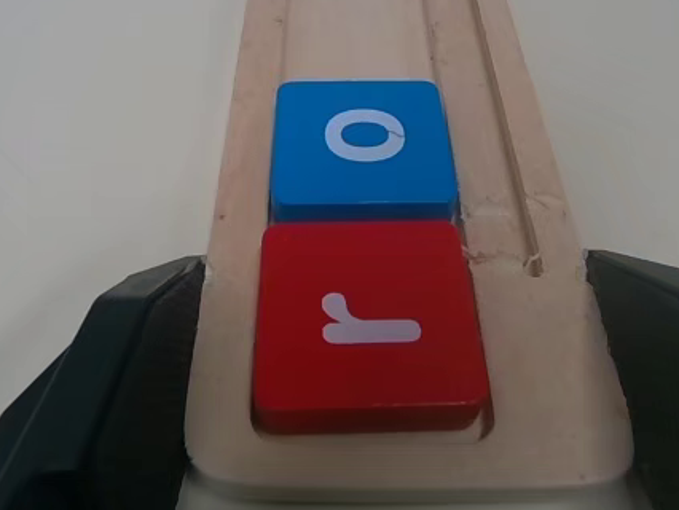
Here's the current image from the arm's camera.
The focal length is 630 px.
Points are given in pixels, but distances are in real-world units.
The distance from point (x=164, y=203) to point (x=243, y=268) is 1 in.
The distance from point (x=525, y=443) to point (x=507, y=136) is 2 in.
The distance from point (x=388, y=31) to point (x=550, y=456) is 4 in.
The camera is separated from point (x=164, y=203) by 5 in.
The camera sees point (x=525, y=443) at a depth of 3 in.
